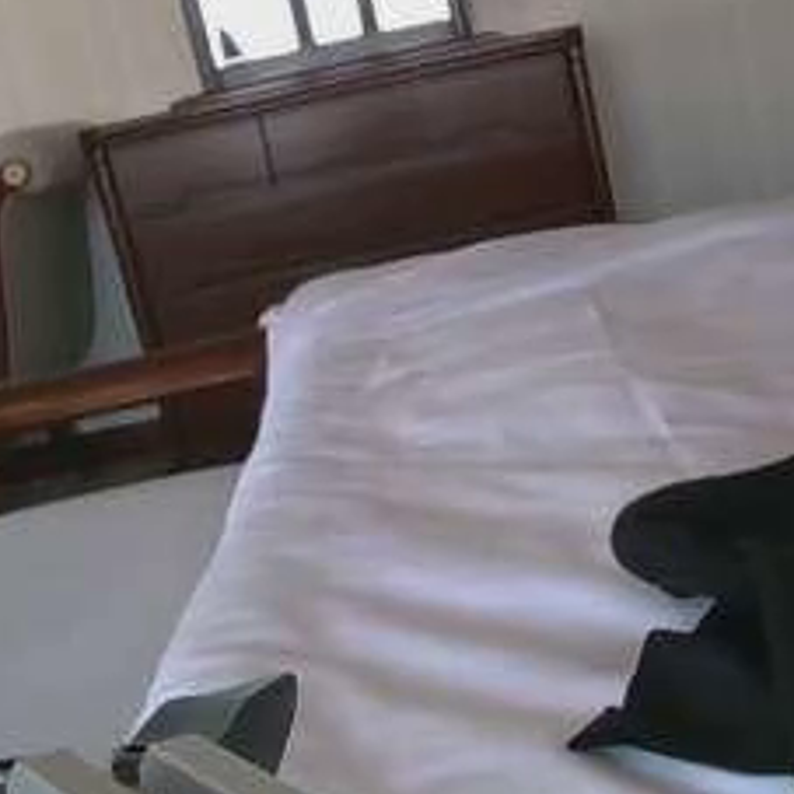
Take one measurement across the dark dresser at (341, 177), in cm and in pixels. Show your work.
True span ≈ 113.0 cm
Edges: (117, 243), (594, 105)
Span in the image = √((594 − 117)² + (243 − 105)²) = 497 px
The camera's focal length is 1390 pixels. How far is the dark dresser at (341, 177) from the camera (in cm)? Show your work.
Depth = focal length × true span ÷ span in the image = 1390 × 113.0 ÷ 497 = 316.0 cm
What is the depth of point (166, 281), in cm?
315.3
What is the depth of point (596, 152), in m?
3.199
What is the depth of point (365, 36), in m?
3.514
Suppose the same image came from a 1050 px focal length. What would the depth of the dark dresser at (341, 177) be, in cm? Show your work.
Depth = focal length × true span ÷ span in the image = 1050 × 113.0 ÷ 497 = 238.7 cm
